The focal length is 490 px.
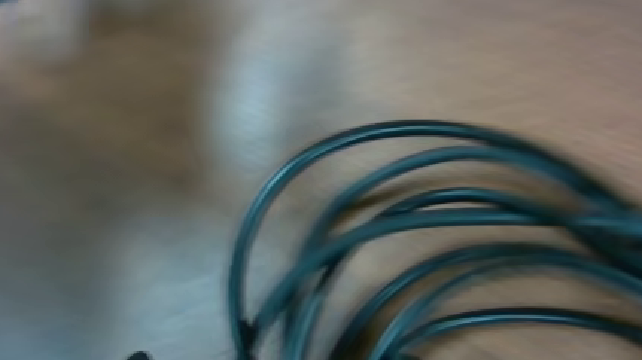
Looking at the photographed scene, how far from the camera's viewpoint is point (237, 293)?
13.5 cm

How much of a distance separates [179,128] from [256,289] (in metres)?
0.063

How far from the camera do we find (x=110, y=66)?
178 millimetres

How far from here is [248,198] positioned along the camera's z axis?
0.146 meters

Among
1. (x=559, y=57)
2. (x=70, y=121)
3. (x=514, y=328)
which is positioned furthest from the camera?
(x=70, y=121)

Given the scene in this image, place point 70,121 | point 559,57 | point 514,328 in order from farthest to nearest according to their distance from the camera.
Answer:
point 70,121 > point 559,57 > point 514,328

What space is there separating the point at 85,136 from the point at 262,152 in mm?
69

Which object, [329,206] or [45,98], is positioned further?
[45,98]

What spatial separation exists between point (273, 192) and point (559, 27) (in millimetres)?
97

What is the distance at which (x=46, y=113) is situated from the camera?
175 millimetres

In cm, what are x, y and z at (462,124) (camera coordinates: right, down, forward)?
(3.9, -1.6, 14.1)

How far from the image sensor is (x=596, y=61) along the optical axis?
0.469 feet

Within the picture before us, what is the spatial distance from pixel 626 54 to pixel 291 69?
9.6 centimetres

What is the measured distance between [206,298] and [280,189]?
0.039m

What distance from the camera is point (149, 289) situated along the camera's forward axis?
141mm

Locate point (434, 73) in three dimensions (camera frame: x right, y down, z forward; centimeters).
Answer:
(3.4, -3.2, 15.1)

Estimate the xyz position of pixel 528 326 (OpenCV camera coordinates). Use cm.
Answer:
(5.0, 3.6, 12.0)

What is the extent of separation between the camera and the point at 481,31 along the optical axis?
0.153m

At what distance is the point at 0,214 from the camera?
0.162 meters

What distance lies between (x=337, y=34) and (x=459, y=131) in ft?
0.176

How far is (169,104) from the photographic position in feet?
0.544

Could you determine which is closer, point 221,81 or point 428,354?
point 428,354

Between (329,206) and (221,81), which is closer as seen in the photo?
(329,206)
